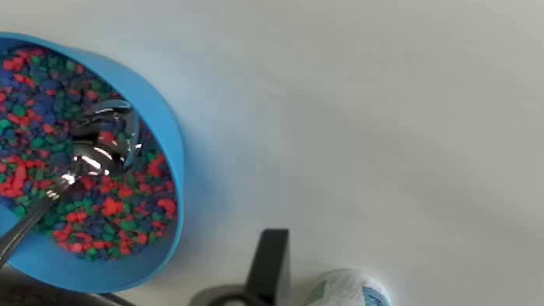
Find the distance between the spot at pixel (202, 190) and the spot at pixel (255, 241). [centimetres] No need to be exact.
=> 5 centimetres
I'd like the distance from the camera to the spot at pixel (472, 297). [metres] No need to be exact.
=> 0.38 metres
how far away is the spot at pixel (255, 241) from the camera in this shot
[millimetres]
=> 422 millimetres
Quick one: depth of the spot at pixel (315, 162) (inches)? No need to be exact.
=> 15 inches
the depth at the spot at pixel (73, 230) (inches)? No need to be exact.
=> 16 inches
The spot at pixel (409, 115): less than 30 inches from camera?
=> yes
